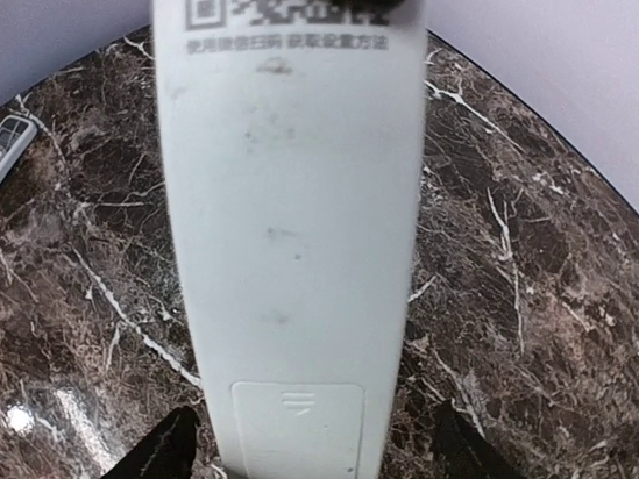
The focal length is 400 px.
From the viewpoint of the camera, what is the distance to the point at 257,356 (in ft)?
0.200

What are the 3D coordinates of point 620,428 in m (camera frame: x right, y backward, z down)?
(0.294, -0.282, 0.186)

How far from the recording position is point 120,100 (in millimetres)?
386

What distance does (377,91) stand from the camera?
0.046 meters

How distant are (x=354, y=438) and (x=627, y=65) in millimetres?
504

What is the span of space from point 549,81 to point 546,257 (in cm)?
25.1

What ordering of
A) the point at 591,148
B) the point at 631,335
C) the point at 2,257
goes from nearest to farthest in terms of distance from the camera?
the point at 2,257, the point at 631,335, the point at 591,148

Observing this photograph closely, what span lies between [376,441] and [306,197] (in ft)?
0.166

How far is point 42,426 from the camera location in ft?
0.775

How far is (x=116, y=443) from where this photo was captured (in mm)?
243

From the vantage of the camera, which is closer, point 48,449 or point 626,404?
point 48,449

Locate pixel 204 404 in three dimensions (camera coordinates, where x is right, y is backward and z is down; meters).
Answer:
(-0.084, -0.266, 0.121)

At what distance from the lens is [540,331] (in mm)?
320

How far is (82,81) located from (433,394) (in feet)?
1.636

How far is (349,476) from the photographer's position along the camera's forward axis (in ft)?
0.249

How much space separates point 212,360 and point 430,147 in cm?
38.2

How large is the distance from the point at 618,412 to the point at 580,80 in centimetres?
38.5

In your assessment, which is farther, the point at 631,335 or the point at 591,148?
the point at 591,148

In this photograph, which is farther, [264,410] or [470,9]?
[470,9]

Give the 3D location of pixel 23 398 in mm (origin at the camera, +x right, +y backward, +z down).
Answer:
(-237, -242, 130)

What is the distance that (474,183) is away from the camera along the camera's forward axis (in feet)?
1.266

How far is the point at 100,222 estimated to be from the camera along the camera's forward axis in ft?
1.048

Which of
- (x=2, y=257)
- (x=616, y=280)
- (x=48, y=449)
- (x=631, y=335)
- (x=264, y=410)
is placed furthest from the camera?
(x=616, y=280)
